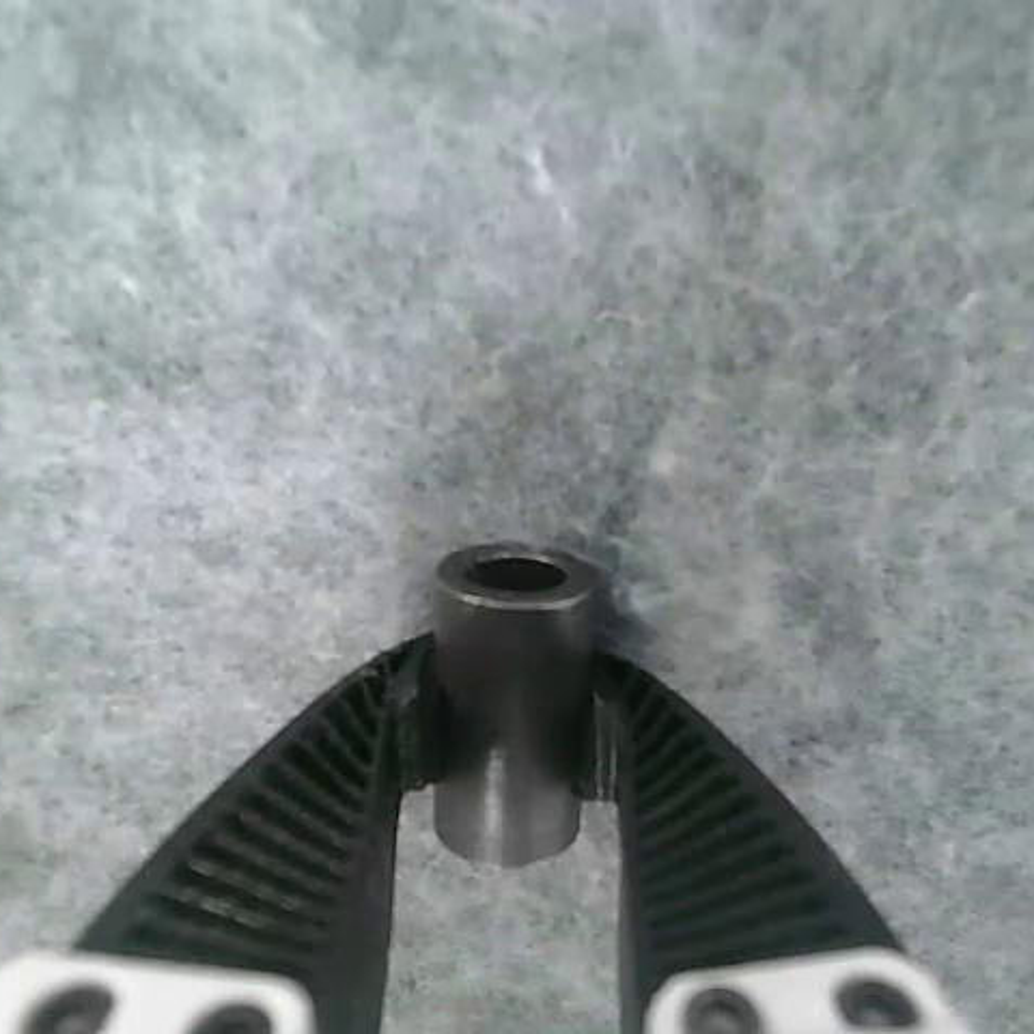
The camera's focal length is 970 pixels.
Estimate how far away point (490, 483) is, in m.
0.119
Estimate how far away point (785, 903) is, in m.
0.085
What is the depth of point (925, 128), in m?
0.104
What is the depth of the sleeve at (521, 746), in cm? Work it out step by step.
True span ≈ 3.8 cm
Opposite edges: (521, 543), (521, 867)
Apparent span = 867 − 543 = 324 px
Distance from the camera = focal length × true span / apparent span = 970 × 3.8 / 324 = 11.4 cm
